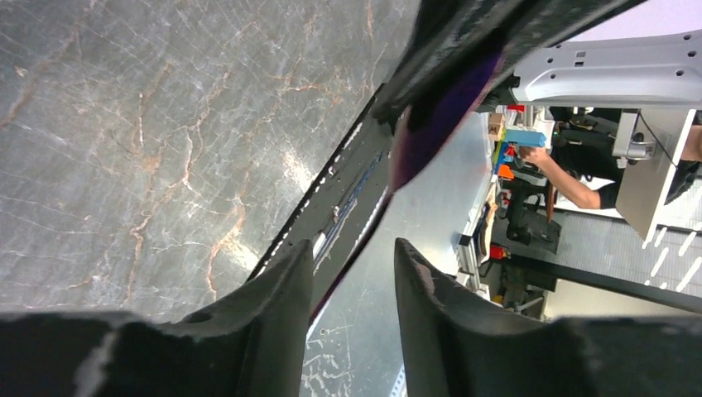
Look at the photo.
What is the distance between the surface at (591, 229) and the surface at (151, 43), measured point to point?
440.1 cm

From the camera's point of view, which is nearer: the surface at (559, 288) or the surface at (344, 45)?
the surface at (344, 45)

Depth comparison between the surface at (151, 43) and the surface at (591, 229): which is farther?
the surface at (591, 229)

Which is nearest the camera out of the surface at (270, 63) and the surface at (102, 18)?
the surface at (102, 18)

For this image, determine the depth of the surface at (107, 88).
20.8 cm

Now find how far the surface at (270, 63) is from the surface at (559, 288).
418.3 cm

